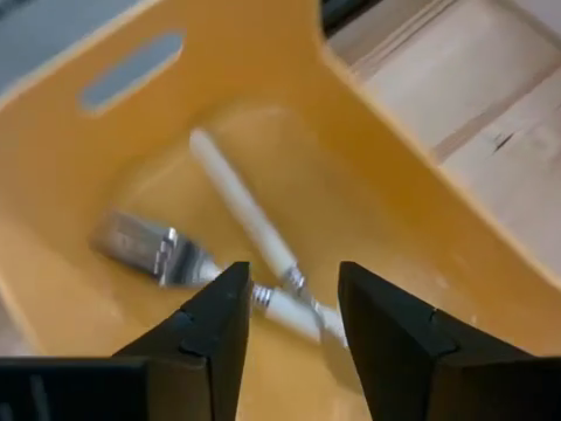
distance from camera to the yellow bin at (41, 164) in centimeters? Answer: about 13.9 cm
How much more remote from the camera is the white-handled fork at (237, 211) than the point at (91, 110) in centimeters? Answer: about 3.2 cm
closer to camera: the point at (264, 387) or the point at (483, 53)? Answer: the point at (264, 387)
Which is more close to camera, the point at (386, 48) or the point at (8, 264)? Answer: the point at (8, 264)
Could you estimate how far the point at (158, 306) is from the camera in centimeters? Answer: about 17.4 cm
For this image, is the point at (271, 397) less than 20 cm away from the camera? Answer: yep
